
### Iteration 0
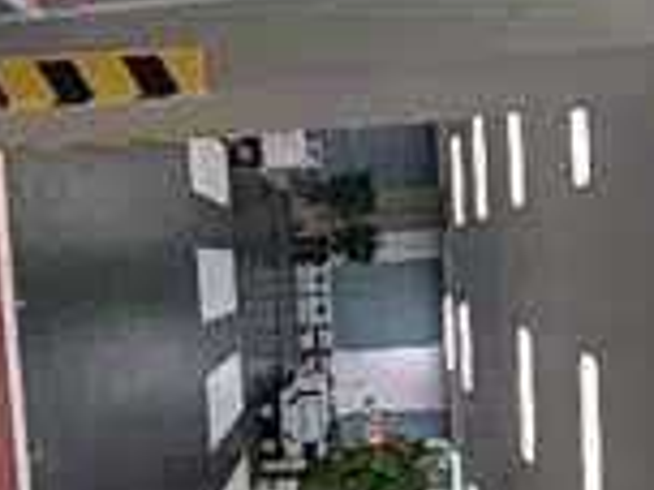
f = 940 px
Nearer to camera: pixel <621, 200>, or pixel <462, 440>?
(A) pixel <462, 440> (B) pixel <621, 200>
B
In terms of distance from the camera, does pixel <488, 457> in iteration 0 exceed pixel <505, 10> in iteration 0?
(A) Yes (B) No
A
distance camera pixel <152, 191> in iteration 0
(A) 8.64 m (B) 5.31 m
B

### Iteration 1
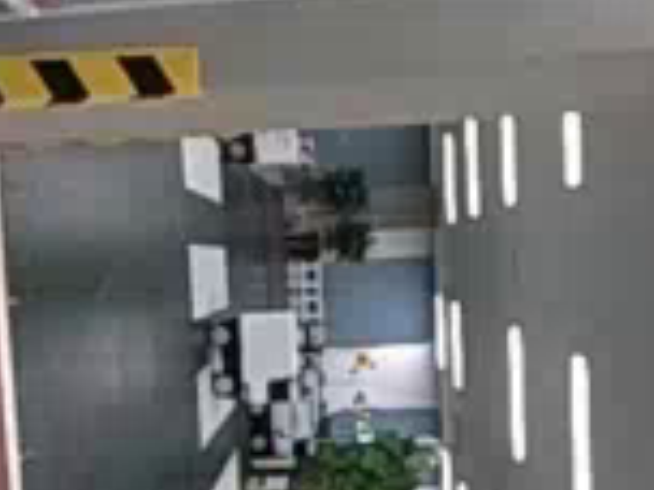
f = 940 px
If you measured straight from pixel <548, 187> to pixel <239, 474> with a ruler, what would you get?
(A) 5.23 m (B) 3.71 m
B
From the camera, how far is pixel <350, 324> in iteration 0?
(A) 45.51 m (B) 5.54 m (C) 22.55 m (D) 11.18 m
D

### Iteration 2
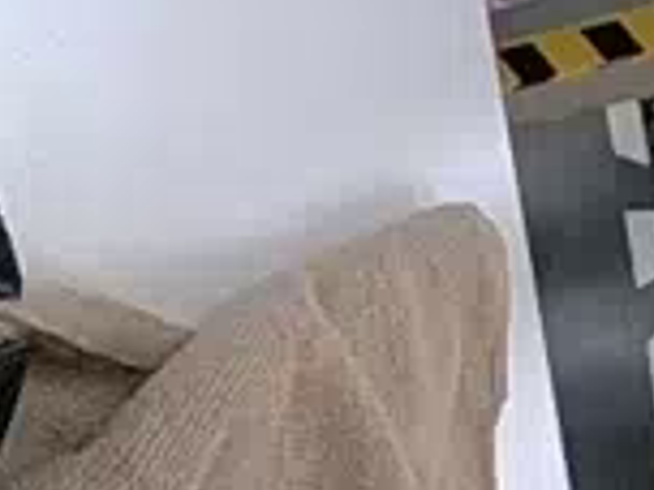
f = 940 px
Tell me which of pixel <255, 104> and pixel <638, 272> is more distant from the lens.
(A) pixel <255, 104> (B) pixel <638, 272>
B
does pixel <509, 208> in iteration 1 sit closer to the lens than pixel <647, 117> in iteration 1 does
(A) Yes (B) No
B
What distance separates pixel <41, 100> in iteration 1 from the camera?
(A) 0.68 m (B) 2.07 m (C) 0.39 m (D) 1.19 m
B

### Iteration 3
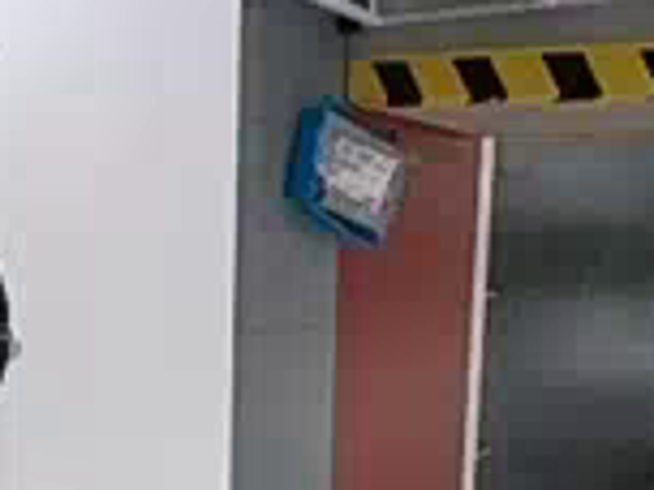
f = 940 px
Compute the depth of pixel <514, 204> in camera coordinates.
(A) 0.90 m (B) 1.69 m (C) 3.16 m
C

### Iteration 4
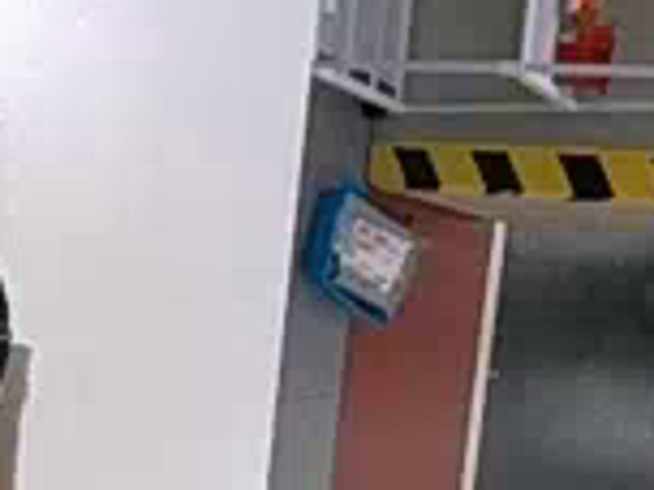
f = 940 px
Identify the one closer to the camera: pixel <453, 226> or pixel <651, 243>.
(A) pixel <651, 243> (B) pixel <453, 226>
B
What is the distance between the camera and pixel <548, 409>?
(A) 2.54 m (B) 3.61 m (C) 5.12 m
B
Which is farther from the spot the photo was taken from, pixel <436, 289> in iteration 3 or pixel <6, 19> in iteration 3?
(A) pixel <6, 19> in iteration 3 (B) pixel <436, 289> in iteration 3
B
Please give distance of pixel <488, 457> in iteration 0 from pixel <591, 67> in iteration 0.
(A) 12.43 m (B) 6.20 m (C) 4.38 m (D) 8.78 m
D

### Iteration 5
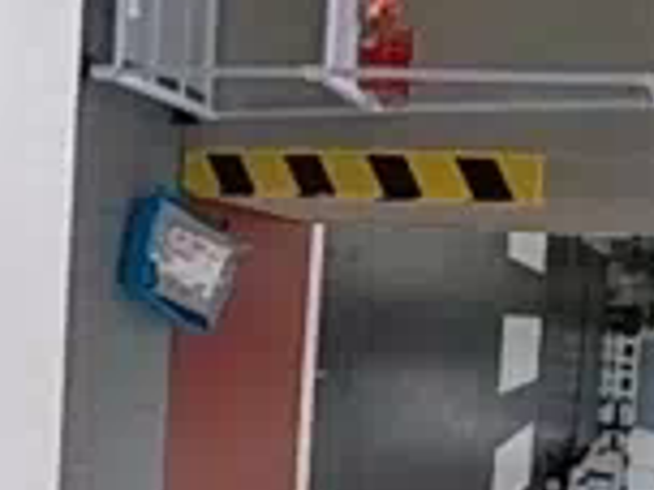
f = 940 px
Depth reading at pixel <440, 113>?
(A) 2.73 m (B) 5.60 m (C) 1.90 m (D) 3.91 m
C
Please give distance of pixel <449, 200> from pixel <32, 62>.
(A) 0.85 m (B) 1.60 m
B
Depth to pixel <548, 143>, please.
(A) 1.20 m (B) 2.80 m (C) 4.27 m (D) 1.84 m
D
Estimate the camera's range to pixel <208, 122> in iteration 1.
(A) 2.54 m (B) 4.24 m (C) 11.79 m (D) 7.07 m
A
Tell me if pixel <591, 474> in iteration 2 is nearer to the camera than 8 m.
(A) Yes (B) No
A
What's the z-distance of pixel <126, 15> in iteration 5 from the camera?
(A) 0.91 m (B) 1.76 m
B
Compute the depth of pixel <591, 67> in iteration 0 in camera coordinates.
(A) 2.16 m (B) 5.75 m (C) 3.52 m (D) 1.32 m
A
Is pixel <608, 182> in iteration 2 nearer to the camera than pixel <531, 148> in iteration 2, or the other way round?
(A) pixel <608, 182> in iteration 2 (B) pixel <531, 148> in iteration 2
B
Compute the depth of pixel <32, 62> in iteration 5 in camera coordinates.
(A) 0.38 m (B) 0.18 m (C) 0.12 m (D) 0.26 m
A
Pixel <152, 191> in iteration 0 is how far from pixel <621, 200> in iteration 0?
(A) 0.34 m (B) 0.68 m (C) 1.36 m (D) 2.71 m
D
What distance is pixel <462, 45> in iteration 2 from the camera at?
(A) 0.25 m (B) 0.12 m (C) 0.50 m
C
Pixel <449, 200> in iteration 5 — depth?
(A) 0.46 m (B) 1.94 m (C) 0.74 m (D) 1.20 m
B
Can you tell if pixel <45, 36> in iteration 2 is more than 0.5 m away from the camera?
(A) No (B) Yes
A
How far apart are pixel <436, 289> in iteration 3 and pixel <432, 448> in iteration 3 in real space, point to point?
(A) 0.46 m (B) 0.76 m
A
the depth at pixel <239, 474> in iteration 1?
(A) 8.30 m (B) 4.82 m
A
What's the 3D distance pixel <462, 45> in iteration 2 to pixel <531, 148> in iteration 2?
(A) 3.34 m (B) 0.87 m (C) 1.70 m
A
